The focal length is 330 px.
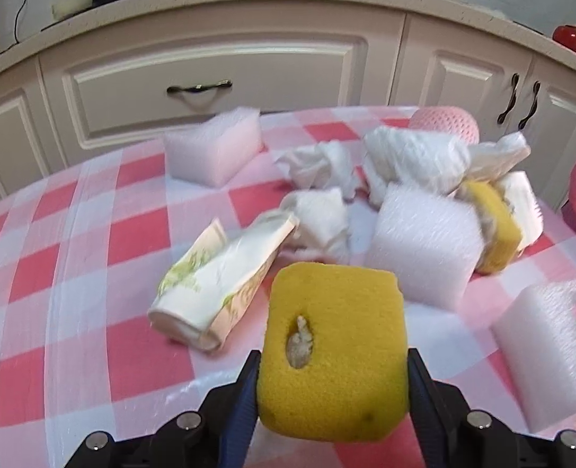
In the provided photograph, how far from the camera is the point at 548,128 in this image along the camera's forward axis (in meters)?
0.584

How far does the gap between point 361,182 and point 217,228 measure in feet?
0.444

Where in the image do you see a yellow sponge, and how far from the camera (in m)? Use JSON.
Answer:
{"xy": [336, 347], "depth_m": 0.107}

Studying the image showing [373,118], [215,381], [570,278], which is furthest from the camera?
[373,118]

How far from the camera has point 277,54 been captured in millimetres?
536

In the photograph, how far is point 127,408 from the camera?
154 millimetres

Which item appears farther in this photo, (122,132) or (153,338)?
(122,132)

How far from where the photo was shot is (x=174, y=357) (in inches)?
7.07

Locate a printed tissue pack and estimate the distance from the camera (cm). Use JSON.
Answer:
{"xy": [225, 278], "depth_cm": 16.6}

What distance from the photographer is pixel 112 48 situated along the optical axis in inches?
19.45

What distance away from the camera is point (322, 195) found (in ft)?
0.736

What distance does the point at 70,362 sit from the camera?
17.4cm

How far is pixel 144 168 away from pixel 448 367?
34.6cm

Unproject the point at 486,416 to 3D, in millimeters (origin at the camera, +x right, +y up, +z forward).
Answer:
(52, -47, 64)

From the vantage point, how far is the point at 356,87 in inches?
22.97

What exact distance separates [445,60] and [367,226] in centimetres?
49.0

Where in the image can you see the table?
[44,300]

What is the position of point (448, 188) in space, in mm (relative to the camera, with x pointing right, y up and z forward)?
(121, 38, 228)

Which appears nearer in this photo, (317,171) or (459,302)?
(459,302)
